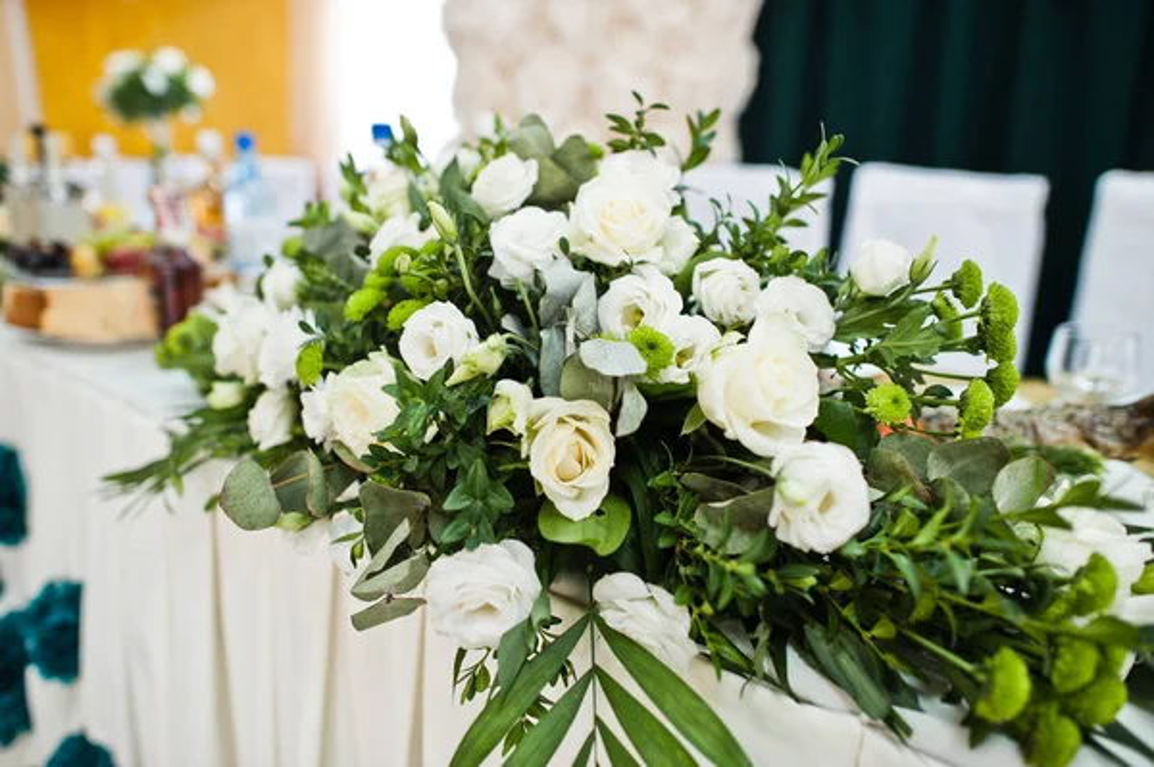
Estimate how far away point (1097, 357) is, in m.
1.093
